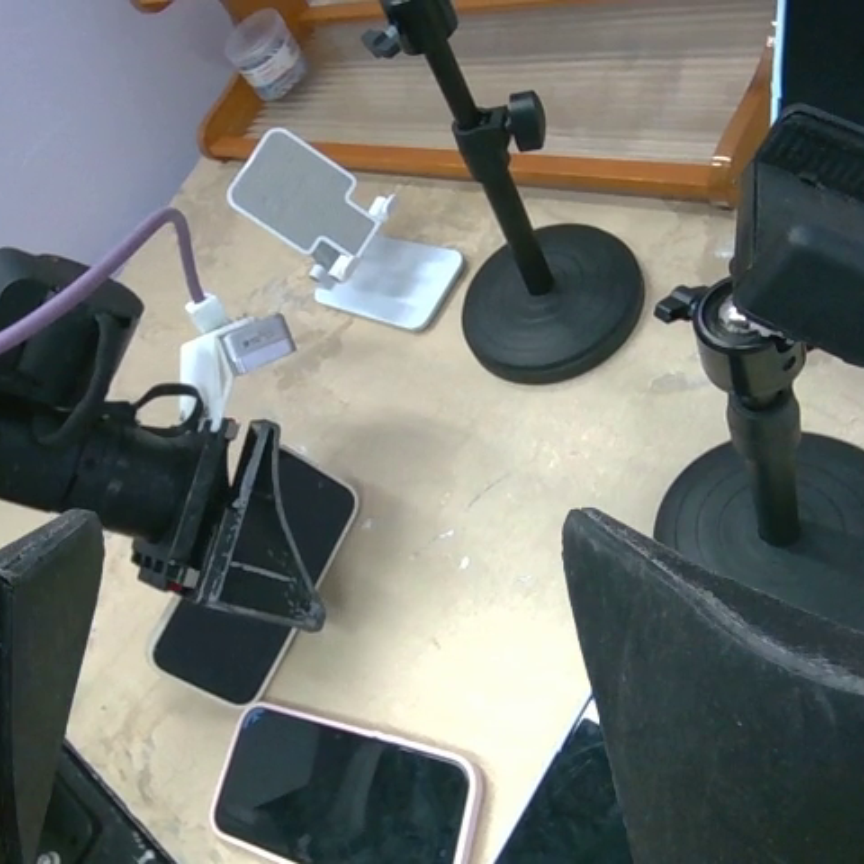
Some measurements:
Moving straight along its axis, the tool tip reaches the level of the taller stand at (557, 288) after 28.6 cm.
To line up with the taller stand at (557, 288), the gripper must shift right.
